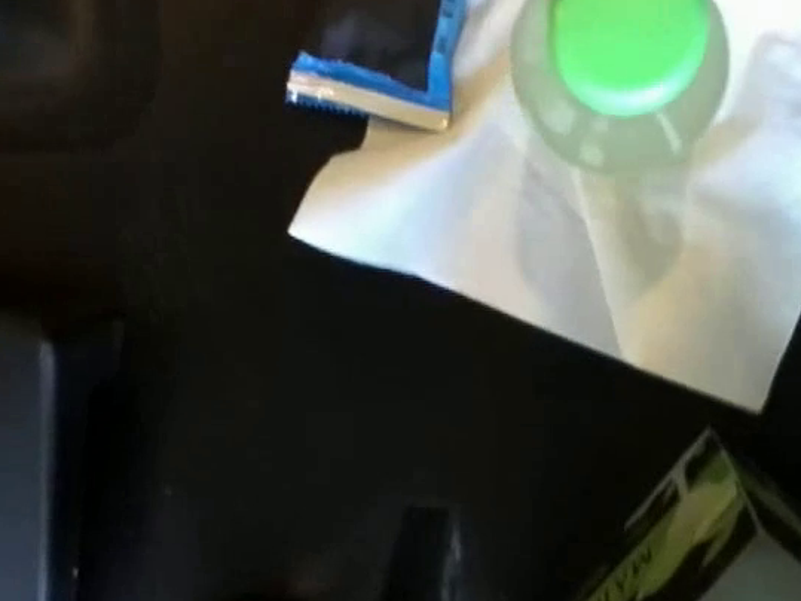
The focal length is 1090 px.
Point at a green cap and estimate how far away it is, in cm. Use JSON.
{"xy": [626, 0], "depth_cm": 16.9}
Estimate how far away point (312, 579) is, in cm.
37.3
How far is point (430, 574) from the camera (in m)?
0.133
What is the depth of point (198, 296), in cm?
35.4
